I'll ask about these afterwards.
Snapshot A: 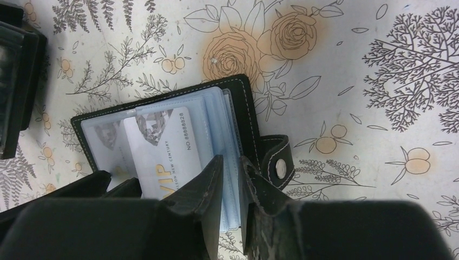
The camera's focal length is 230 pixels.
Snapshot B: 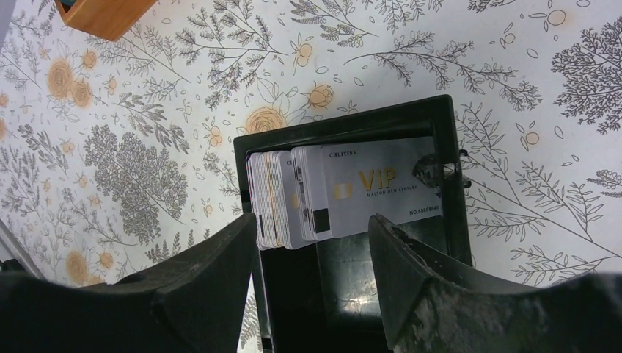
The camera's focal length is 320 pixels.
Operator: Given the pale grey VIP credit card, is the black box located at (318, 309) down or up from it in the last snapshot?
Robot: down
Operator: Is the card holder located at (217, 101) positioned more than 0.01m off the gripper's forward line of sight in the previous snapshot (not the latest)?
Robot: Yes
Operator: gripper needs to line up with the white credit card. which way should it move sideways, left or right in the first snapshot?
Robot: left
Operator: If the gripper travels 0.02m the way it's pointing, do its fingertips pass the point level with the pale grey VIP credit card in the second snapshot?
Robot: No
